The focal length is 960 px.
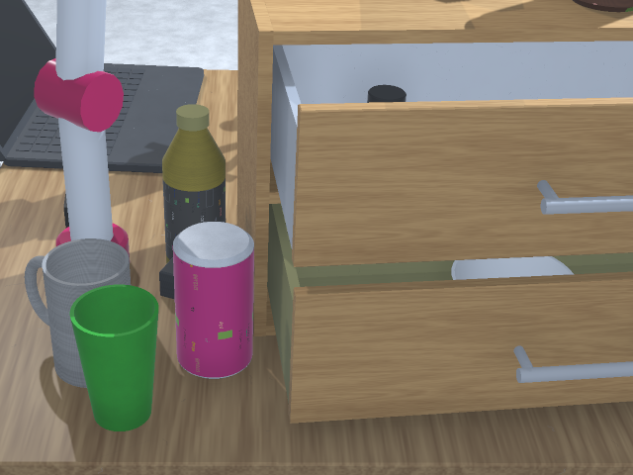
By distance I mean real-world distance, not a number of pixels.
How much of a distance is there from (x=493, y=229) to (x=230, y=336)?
0.774 feet

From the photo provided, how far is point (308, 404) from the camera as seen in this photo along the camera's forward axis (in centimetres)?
74.8

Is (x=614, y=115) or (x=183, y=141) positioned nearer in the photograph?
(x=614, y=115)

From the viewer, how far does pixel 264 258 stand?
0.824 meters

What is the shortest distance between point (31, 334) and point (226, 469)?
23.9 centimetres

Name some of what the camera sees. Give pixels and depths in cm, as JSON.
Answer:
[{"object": "cup", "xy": [118, 355], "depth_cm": 70.6}, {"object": "can", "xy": [214, 299], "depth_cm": 76.6}, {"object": "bottle", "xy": [192, 175], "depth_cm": 87.6}, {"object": "laptop", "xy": [6, 67], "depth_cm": 119.3}]

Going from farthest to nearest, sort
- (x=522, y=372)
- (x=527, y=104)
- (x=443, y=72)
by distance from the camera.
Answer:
(x=443, y=72) > (x=522, y=372) > (x=527, y=104)

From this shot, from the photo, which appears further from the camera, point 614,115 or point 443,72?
point 443,72

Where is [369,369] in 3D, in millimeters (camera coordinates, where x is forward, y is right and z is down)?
(738, 41, 102)

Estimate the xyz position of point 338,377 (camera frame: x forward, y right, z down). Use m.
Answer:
(0.738, 0.017, 0.108)

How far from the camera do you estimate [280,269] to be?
2.623ft

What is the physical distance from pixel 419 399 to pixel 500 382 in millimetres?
66

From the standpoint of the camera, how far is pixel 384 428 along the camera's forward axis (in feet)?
2.541

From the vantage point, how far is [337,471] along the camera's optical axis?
743 millimetres

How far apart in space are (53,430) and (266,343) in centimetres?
20.3

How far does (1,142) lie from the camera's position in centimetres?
111.3

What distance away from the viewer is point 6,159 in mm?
1110

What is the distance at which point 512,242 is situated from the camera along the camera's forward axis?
713mm
